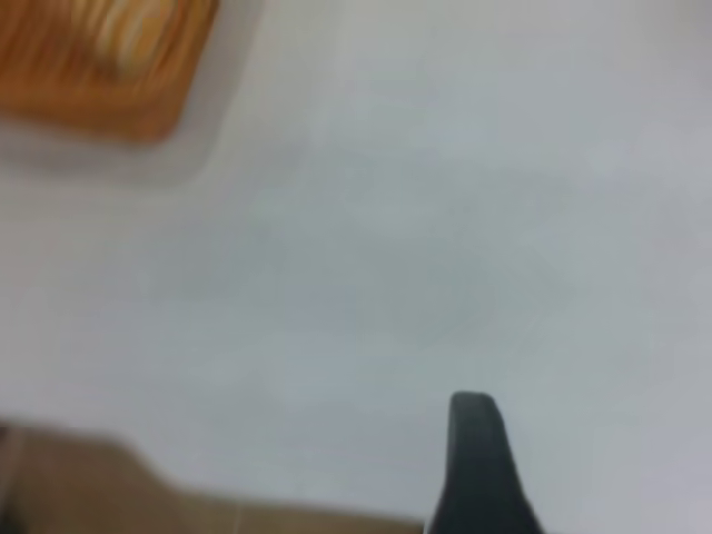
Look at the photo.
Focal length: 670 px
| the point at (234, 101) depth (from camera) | 0.50 metres |
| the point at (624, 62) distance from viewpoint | 0.52 metres |
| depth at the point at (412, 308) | 0.44 metres |
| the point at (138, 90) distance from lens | 0.46 metres |
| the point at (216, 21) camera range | 0.52 metres |
